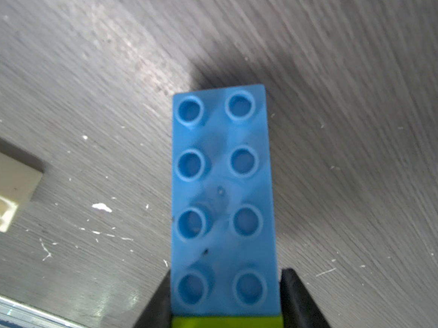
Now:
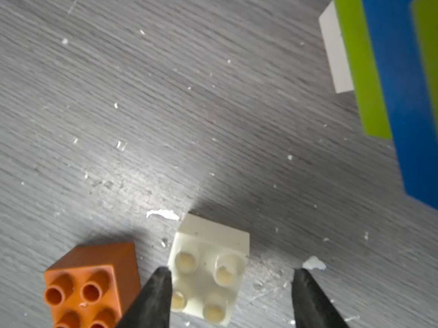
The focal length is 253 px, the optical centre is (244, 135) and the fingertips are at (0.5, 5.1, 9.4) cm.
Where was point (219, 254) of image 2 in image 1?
out of view
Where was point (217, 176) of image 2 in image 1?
[5, 123]
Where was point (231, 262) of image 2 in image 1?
out of view
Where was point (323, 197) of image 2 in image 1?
[114, 174]
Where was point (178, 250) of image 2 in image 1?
out of view
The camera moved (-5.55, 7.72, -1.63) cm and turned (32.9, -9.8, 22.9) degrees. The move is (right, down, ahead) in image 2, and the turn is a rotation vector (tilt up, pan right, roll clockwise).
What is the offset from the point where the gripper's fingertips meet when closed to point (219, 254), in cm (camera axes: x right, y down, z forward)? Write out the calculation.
Same point in image 1: out of view, so can't triangulate
Estimated depth ≈ 10.1 cm
Right of the camera ≈ -1.0 cm
Down from the camera ≈ 4.4 cm
Offset = (right, down, depth) - fingertips = (-1.0, 4.4, 10.1) - (0.5, 5.1, 9.4) = (-1.5, -0.7, 0.7) cm
If I closed now, would that point be between the fingertips? maybe
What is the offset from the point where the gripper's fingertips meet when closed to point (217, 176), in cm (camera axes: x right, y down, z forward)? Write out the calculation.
Same point in image 1: (5, 123)
Lens distortion: small
Without the rotation = (5, 123) rotated by (-32.9, 9.8, -22.9) degrees = (73, 373)
Parallax in y = 373 - 176 = 197 px
Pixels from centre = 373 - 135 = 238 px
Depth = (focal length × move down - pixels from centre × move ahead) / parallax = (253 × 7.72 - 238 × (-1.63)) / 197 = (1953.16 - (-387.94)) / 197 = 2341.1 / 197 = 11.9 cm
Right of the camera = (x - centre x) × depth / focal length = (217 - 244) × 11.9 / 253 = -1.3 cm
Down from the camera = (y - centre y) × depth / focal length = (176 - 135) × 11.9 / 253 = 1.9 cm
Offset = (right, down, depth) - fingertips = (-1.3, 1.9, 11.9) - (0.5, 5.1, 9.4) = (-1.8, -3.2, 2.5) cm
If I closed now, would that point be between the fingertips? no
